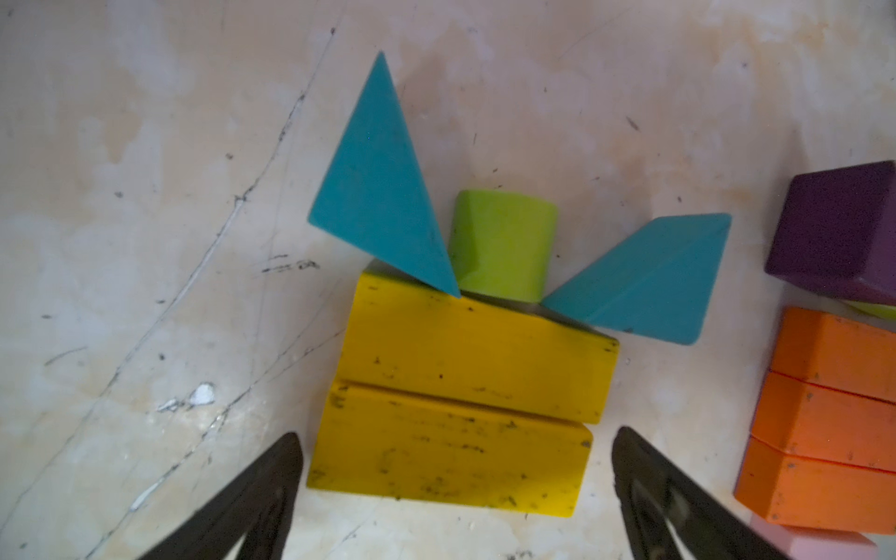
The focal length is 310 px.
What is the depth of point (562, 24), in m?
0.11
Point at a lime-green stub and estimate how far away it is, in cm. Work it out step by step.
Pixel: (501, 242)
Opposite edges: (451, 234), (550, 253)
Span in the image = sqrt((550 - 451)^2 + (253 - 234)^2) = 101 px
True span ≈ 3.2 cm
Distance = focal length * true span / span in the image = 310 * 3.2 / 101 = 9.8 cm
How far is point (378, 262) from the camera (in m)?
0.10
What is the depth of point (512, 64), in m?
0.11
